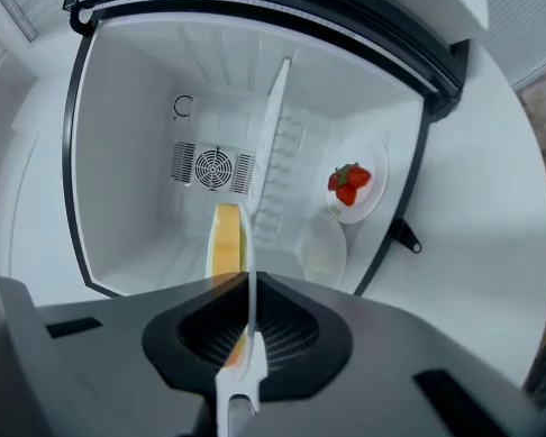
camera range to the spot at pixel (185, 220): 383 millimetres
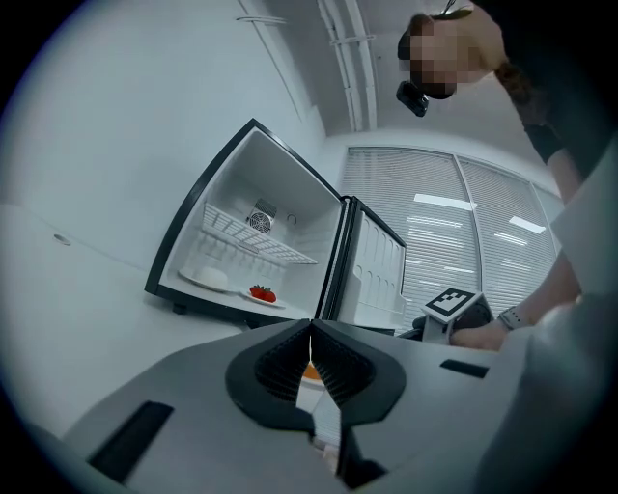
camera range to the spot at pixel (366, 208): 511 millimetres
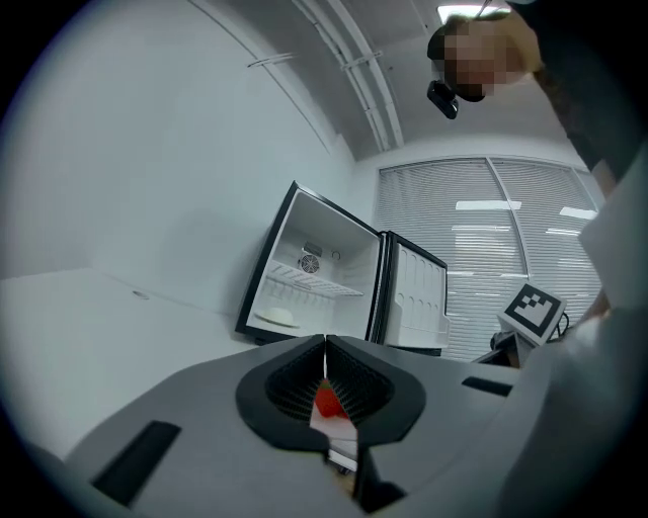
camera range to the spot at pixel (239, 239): 616 millimetres
